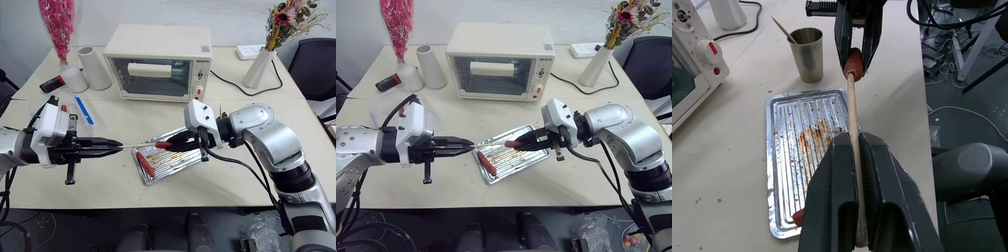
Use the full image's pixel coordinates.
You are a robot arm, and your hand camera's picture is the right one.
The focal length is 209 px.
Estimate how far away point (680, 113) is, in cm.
31.1
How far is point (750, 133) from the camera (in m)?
0.33
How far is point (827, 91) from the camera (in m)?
0.37
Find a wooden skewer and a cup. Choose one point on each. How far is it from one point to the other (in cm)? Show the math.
Wooden skewer: pixel (853, 113), depth ≈ 10.8 cm
Cup: pixel (806, 54), depth ≈ 35.2 cm
Difference across the image ≈ 13.3 cm
Depth difference = 35.2 - 10.8 = 24.4 cm
Straight-line distance = √(difference across the image² + depth difference²) = √(13.3² + 24.4²) = 27.8 cm
